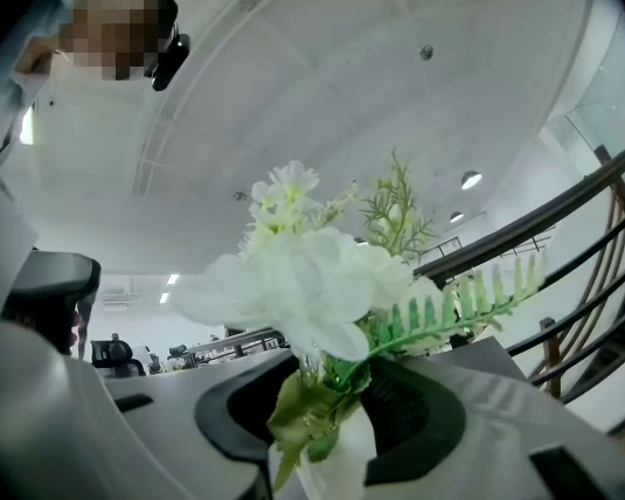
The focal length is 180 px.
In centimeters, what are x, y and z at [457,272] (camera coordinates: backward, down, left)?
(-48.2, 7.2, -49.3)

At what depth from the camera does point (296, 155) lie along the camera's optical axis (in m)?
3.039

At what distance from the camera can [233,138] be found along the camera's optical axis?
92.04 inches

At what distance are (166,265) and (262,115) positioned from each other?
2672 millimetres

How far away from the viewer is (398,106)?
2398 mm

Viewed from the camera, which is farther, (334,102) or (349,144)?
(349,144)

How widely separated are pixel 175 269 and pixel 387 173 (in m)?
4.881

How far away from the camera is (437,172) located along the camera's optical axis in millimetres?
4043

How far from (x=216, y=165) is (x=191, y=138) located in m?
0.636

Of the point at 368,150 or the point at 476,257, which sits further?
the point at 368,150

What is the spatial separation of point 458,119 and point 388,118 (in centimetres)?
175.7

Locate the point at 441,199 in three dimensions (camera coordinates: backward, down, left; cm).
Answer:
(-498.9, -180.5, -431.9)

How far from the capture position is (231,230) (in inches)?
135.29

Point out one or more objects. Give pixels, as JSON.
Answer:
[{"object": "small white vase", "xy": [333, 471]}, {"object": "blooms", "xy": [305, 284]}]

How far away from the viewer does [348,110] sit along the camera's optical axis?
241.7 cm

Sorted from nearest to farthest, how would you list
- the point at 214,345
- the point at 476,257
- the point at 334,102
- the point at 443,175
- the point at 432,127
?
the point at 476,257 → the point at 214,345 → the point at 334,102 → the point at 432,127 → the point at 443,175

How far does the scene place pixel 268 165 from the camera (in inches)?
119.52

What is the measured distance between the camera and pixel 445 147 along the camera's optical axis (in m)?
3.282
